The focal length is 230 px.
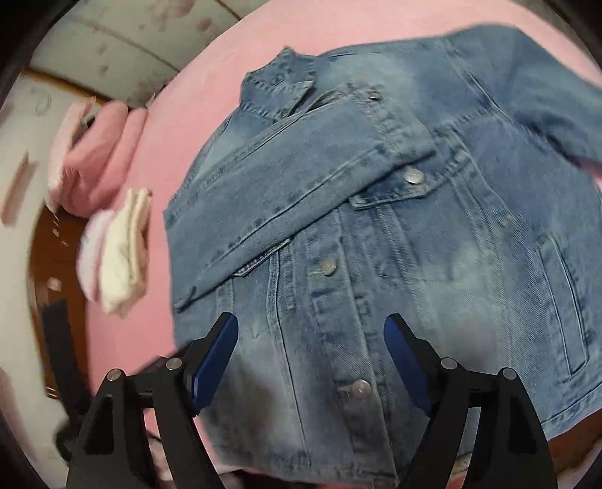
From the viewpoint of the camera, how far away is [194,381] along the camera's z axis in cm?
6.9

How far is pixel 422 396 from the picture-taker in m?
0.066

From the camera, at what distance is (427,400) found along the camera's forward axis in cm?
6.2

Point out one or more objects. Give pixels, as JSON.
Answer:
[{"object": "folded pink garment", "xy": [94, 158]}, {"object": "jacket", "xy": [451, 263]}]

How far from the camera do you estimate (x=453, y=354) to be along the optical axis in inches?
7.34

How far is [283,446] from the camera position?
0.799 feet
